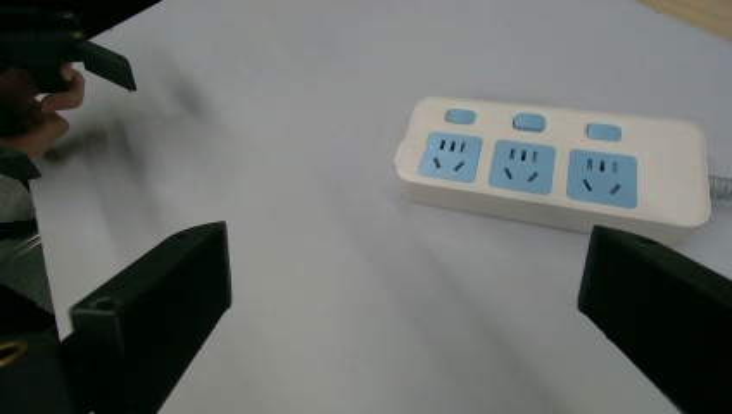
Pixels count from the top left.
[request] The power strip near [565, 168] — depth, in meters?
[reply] 0.214 m
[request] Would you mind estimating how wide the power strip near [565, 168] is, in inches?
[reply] 2.9 in
